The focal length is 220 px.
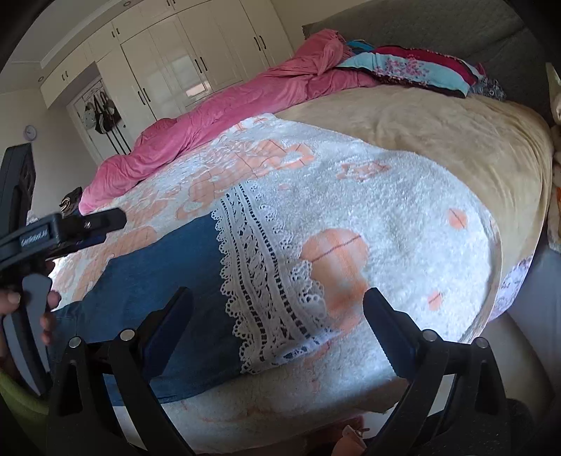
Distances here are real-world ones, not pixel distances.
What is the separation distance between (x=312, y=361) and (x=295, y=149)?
1.053ft

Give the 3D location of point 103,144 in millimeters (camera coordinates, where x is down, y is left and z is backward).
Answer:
(-1365, 2774, -2365)

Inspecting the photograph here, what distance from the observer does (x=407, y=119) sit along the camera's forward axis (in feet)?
1.103

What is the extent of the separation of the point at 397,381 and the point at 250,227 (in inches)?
6.87

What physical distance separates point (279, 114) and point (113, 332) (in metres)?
0.751

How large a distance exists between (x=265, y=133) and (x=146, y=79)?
8.375 feet

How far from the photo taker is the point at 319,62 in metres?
0.761

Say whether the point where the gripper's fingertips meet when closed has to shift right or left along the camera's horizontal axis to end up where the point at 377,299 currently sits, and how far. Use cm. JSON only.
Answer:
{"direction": "right", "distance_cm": 4.7}

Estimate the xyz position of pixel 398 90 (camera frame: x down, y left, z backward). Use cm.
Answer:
(-48.9, -42.1, -54.9)

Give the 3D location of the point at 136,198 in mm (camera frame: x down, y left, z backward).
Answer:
(-100, 450, -570)

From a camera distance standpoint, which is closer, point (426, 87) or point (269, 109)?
point (426, 87)

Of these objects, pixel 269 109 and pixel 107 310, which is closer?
pixel 107 310

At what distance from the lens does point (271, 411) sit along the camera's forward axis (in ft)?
0.353

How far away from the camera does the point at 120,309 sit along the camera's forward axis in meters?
0.201

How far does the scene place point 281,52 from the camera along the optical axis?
210.5cm

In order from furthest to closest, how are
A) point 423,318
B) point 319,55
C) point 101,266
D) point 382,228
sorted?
point 319,55
point 101,266
point 382,228
point 423,318

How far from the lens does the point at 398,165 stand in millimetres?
217

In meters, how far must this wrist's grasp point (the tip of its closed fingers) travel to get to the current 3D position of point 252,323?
0.034

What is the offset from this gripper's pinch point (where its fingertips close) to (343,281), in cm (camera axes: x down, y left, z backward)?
(0.1, -4.6, -2.0)

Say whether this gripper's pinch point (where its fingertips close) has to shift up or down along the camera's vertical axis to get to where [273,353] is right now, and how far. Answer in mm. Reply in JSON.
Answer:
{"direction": "down", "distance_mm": 38}

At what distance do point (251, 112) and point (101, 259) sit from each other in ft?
2.291

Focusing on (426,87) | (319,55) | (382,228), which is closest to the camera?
(382,228)

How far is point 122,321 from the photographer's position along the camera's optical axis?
0.186 metres

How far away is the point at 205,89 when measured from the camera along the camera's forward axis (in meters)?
2.156

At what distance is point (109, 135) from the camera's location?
233.8 cm

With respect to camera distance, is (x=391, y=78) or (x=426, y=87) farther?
(x=391, y=78)

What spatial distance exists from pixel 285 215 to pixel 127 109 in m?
2.919
